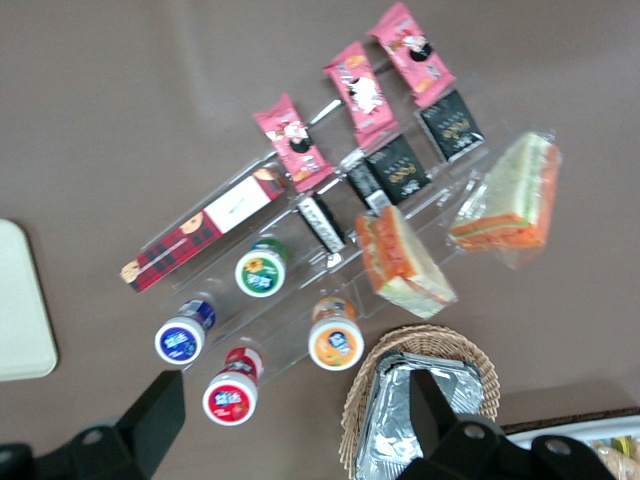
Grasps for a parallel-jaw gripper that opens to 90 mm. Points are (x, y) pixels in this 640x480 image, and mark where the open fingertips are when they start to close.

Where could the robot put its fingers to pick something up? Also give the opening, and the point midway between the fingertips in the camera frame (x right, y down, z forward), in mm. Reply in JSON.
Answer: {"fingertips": [[161, 315], [210, 350]], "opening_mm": 75, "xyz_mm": [-175, 117, 486]}

